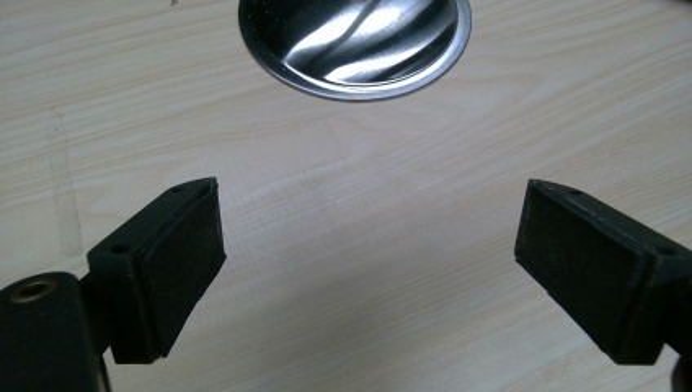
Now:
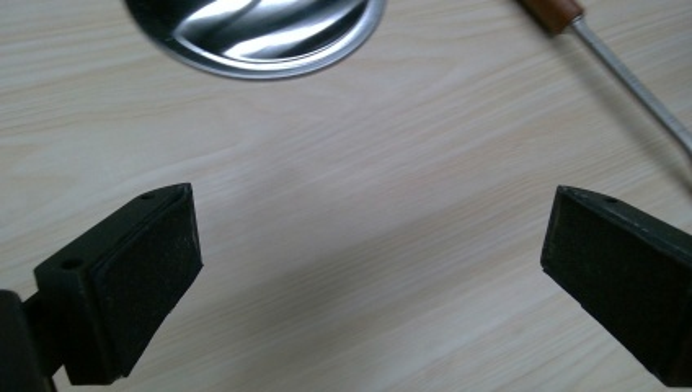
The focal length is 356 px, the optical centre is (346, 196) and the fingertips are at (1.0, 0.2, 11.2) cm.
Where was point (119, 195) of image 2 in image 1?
[247, 204]
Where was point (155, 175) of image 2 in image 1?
[279, 185]
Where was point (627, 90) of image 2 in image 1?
out of view
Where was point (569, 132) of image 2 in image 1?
[668, 139]
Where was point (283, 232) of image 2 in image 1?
[394, 236]
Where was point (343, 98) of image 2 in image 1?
[439, 115]
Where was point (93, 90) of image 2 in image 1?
[223, 114]
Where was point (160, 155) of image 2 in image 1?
[282, 168]
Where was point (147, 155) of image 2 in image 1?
[270, 168]
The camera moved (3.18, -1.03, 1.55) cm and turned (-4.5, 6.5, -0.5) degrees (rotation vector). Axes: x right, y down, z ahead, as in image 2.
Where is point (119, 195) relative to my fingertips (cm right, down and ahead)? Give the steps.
Same point in image 1: (247, 204)
Lens distortion: small
Corrected for the turn = (247, 204) rotated by (4.5, -6.5, 0.5) degrees = (202, 175)
Disparity in x = 202 − 119 = 83 px
Pixels from centre = 202 − 346 = -144 px
Depth = (focal length × move right − pixels from centre × move ahead) / disparity = (356 × 3.18 − (-144) × 1.55) / 83 = (1132.08 − (-223.2)) / 83 = 1355.28 / 83 = 16.3 cm
Right of the camera = (x − centre x) × depth / focal length = (119 − 346) × 16.3 / 356 = -10.4 cm
Down from the camera = (y − centre y) × depth / focal length = (195 − 196) × 16.3 / 356 = 0.0 cm
Offset = (right, down, depth) − fingertips = (-10.4, 0.0, 16.3) − (1.0, 0.2, 11.2) = (-11.4, -0.2, 5.1) cm
Between the fingers? no
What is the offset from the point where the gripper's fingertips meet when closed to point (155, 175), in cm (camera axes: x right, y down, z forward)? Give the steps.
Same point in image 1: (279, 185)
Lens distortion: small
Corrected for the turn = (279, 185) rotated by (4.5, -6.5, 0.5) degrees = (236, 155)
Disparity in x = 236 − 155 = 81 px
Pixels from centre = 236 − 346 = -110 px
Depth = (focal length × move right − pixels from centre × move ahead) / disparity = (356 × 3.18 − (-110) × 1.55) / 81 = (1132.08 − (-170.5)) / 81 = 1302.58 / 81 = 16.1 cm
Right of the camera = (x − centre x) × depth / focal length = (155 − 346) × 16.1 / 356 = -8.6 cm
Down from the camera = (y − centre y) × depth / focal length = (175 − 196) × 16.1 / 356 = -0.9 cm
Offset = (right, down, depth) − fingertips = (-8.6, -0.9, 16.1) − (1.0, 0.2, 11.2) = (-9.6, -1.1, 4.9) cm
Between the fingers? no
